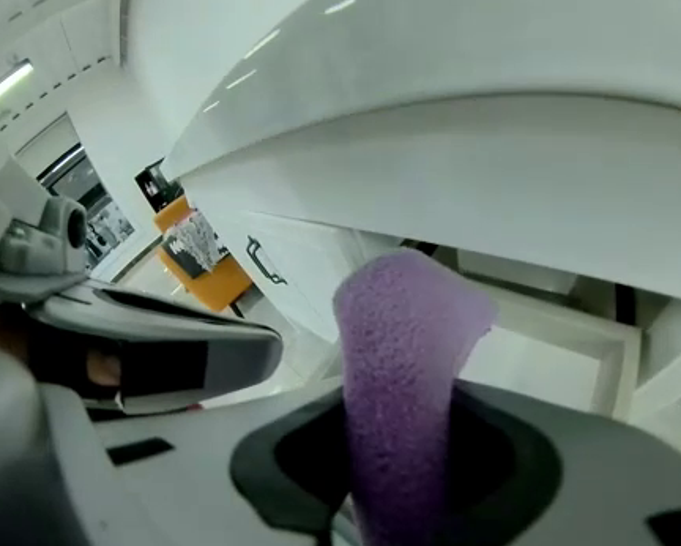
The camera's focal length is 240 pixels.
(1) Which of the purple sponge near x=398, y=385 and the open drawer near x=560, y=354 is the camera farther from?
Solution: open drawer
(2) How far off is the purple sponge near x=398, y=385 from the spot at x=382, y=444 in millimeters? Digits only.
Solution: 21
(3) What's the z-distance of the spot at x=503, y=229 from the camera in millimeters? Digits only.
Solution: 107
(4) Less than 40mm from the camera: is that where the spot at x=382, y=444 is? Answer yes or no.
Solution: no
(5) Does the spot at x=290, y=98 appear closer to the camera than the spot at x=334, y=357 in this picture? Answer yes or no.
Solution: yes
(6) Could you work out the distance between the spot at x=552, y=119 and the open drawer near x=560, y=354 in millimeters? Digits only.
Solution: 224
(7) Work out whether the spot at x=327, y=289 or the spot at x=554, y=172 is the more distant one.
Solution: spot at x=327, y=289
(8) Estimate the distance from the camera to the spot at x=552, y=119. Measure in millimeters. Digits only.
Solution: 56
